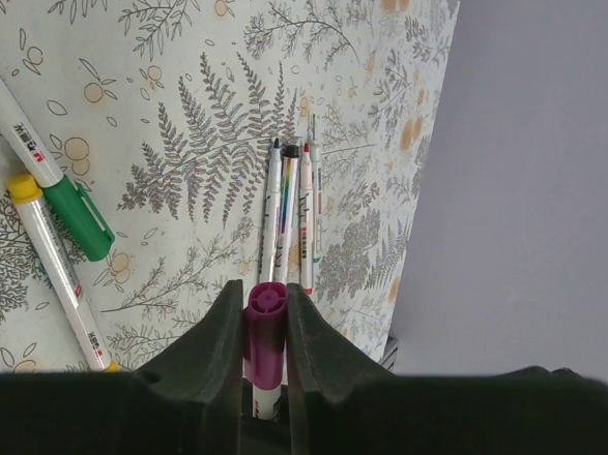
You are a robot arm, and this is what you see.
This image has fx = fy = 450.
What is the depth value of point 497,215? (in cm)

66.5 cm

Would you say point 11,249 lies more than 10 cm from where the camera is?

Yes

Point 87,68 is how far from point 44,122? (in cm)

2.8 cm

